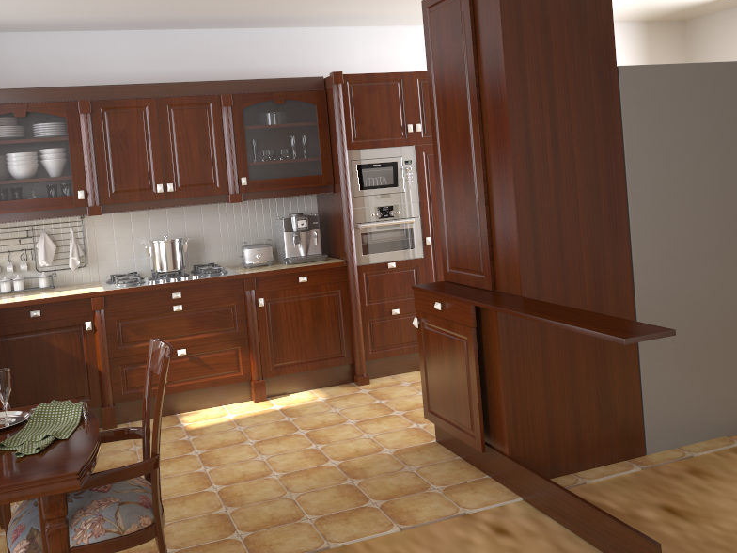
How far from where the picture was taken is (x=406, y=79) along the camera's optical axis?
5.49 meters

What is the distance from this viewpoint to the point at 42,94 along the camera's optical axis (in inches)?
191

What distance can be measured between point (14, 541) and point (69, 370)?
293cm

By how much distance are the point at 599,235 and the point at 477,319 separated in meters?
0.65

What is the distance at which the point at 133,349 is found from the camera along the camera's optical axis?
505 centimetres

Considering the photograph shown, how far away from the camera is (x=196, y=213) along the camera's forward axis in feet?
18.6

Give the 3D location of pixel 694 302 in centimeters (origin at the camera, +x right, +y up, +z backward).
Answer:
(150, -12, -383)

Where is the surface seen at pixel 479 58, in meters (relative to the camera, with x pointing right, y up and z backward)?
(0.49, 0.96, -3.58)

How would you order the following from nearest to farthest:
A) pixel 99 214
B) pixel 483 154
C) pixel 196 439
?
pixel 483 154 < pixel 196 439 < pixel 99 214

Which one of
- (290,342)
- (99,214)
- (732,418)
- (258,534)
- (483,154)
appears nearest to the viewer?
(258,534)

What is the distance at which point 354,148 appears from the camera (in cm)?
541

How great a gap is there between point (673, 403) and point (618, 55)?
3.82m

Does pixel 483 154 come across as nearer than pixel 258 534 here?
No

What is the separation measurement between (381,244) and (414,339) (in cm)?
68

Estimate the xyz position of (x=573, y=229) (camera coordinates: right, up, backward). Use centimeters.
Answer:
(89, 21, -358)

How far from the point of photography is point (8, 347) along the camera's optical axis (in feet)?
15.8

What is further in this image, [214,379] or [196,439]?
[214,379]

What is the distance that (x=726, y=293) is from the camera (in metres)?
3.89

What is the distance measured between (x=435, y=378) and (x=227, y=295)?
1729 millimetres

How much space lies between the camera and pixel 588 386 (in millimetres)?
3665

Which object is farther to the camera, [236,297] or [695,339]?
[236,297]

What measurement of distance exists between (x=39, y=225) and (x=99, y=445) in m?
3.50

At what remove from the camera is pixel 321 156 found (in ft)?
17.9
